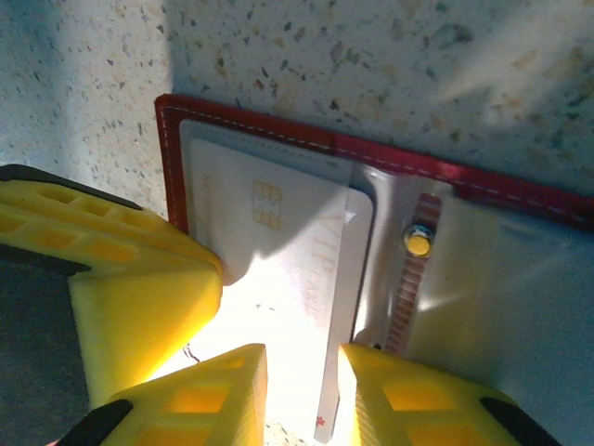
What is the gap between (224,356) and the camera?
3.21 inches

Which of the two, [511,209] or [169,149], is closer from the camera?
[511,209]

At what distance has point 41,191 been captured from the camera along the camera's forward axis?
10.1cm

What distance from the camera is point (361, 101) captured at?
7.0 cm

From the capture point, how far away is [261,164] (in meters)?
0.09

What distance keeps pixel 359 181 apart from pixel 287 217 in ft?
0.07

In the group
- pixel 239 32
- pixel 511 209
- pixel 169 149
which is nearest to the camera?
pixel 511 209

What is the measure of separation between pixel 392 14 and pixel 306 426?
0.12 meters

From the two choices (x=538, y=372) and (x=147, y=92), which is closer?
(x=538, y=372)

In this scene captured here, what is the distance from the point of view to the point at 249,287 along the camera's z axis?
10.8cm

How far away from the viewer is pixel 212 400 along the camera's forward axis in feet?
0.23

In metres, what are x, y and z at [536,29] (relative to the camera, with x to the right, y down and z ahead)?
(0.033, -0.027, 0.050)

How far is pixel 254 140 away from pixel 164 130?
36mm

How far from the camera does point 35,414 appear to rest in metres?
0.08

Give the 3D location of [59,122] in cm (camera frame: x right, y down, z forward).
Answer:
(-10.3, -4.5, 15.6)

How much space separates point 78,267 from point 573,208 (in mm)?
89

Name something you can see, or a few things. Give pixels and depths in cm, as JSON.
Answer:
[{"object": "pale pink chip card", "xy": [277, 229], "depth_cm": 9.1}]

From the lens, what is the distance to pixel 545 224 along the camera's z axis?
0.189ft
